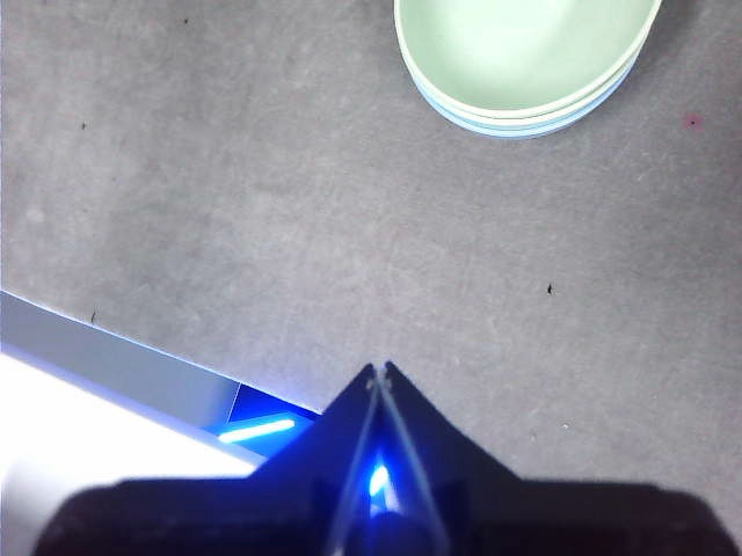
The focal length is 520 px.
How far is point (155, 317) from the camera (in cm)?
40.6
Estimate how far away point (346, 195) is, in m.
0.376
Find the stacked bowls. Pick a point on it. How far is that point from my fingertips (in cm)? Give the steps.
Where the fingertips would meet: pixel (379, 377), depth ≈ 13.4 cm
Stacked bowls: pixel (522, 59), depth ≈ 34.8 cm
Ahead = object depth - fingertip depth = 34.8 - 13.4 = 21.4 cm
Right of the fingertips ≈ 9.4 cm
Down from the fingertips ≈ -17.0 cm
Distance = sqrt(ahead^2 + right^2 + down^2) = sqrt(21.4^2 + 9.4^2 + (-17.0)^2) = 28.9 cm
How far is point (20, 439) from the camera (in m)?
0.427
